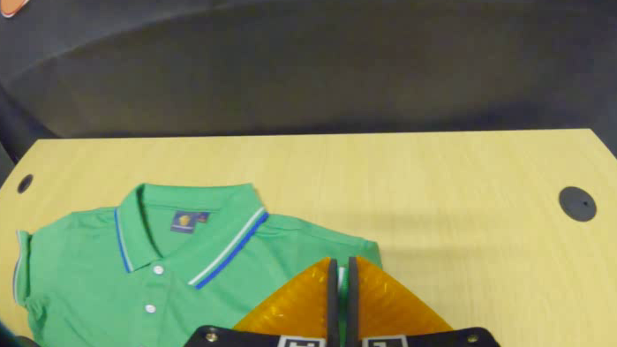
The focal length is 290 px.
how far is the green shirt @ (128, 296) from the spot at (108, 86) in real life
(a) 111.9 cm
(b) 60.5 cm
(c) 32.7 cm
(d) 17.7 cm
(c) 32.7 cm
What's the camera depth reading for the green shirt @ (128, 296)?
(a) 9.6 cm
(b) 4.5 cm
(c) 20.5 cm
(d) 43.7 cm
(c) 20.5 cm
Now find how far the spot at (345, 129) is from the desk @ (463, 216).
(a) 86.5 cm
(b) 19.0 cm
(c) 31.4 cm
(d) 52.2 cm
(b) 19.0 cm
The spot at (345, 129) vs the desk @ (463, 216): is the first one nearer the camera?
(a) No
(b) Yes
(a) No
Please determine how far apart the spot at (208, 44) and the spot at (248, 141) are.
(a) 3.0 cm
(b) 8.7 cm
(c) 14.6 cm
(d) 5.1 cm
(c) 14.6 cm
